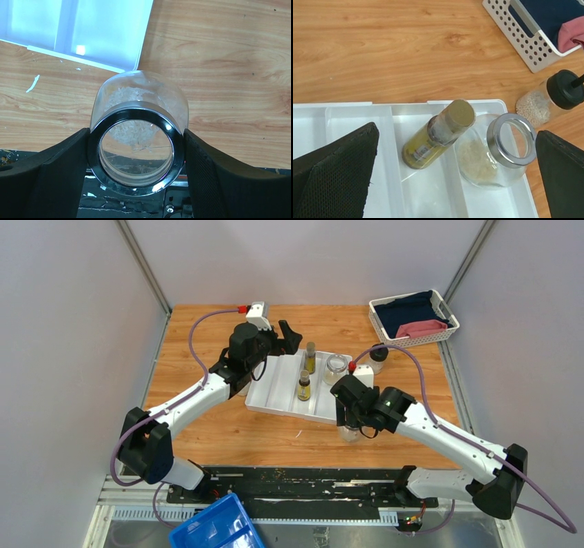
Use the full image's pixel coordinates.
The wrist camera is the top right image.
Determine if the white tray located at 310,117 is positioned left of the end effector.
yes
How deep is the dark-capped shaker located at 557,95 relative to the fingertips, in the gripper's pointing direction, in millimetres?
about 200 millimeters
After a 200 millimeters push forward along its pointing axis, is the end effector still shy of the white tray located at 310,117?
no
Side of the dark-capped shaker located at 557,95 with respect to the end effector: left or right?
right
